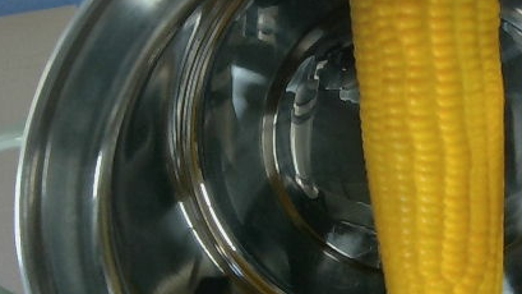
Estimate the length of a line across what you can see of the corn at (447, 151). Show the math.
True span: about 4.7 cm
Endpoints: (365, 156), (503, 148)
Apparent span = sqrt((503 - 365)^2 + (156 - 148)^2) = 138 px
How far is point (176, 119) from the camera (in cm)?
20.7
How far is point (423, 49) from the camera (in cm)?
18.0
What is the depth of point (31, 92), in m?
0.29
